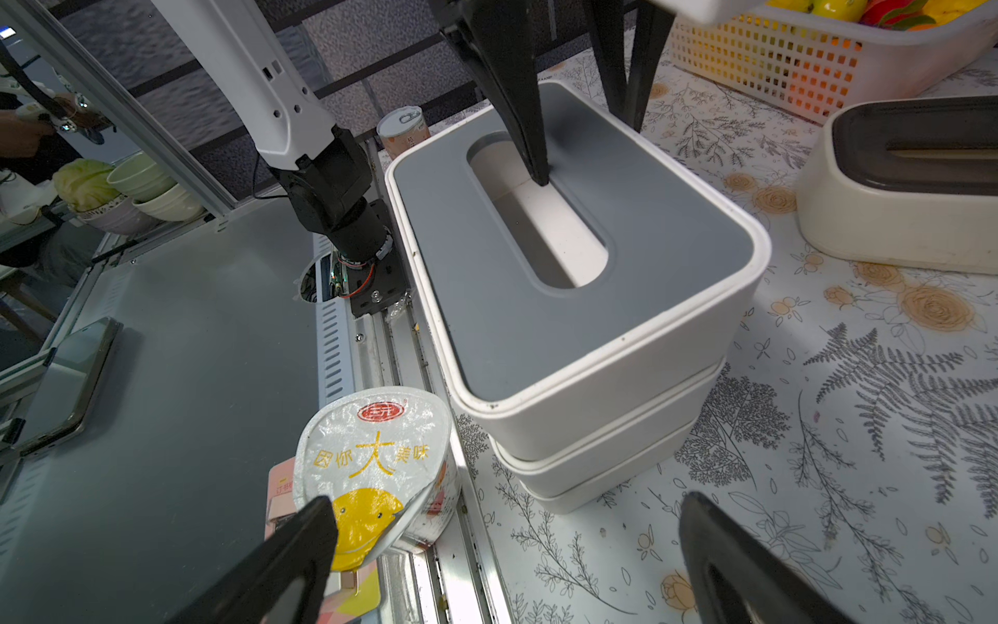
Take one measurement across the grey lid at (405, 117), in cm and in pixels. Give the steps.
Real size ≈ 7.5 cm
Edge pixels: (378, 133), (420, 109)
Apparent size = √((420 − 378)² + (133 − 109)²) = 48 px
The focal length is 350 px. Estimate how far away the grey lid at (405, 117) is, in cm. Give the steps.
Depth = focal length × real size / apparent size = 350 × 7.5 / 48 = 54.7 cm
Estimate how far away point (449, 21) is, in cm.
13.7
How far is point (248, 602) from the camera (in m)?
0.07
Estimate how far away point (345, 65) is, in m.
0.60
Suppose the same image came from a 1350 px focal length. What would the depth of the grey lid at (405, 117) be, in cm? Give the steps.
Depth = focal length × real size / apparent size = 1350 × 7.5 / 48 = 210.9 cm
